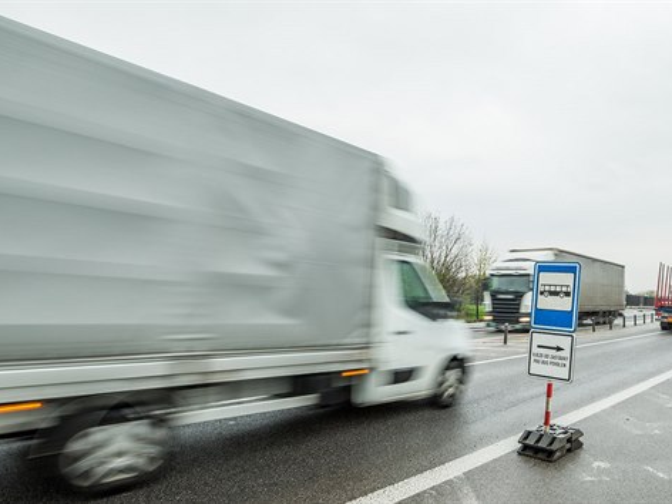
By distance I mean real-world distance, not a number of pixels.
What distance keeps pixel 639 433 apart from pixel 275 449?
172 inches

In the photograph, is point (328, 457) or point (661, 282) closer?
point (328, 457)

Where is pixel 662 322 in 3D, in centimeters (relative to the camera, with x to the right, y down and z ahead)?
(1652, 357, 2502)

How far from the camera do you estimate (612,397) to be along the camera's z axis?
792cm

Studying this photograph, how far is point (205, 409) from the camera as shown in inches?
156

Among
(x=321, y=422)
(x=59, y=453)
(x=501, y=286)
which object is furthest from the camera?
(x=501, y=286)

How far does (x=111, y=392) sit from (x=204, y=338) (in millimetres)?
727

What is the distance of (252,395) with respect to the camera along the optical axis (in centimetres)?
424

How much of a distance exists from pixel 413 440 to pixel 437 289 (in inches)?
74.6

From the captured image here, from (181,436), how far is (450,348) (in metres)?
3.40

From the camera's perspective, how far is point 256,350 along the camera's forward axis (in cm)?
409

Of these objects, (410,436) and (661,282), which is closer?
(410,436)

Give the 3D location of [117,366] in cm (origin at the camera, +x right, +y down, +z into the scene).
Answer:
(-146, 77, 328)

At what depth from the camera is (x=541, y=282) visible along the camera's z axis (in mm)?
5293

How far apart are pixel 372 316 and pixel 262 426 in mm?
1797

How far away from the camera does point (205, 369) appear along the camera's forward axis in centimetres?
374

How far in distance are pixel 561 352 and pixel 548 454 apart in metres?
1.01

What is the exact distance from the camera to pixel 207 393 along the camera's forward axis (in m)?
3.99

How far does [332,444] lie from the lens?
497cm

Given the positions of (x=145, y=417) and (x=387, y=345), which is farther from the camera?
(x=387, y=345)

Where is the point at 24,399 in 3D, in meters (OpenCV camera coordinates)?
(-1.87, 0.89, 2.94)

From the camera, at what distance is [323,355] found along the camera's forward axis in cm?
463

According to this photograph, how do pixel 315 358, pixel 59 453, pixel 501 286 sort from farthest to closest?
pixel 501 286
pixel 315 358
pixel 59 453
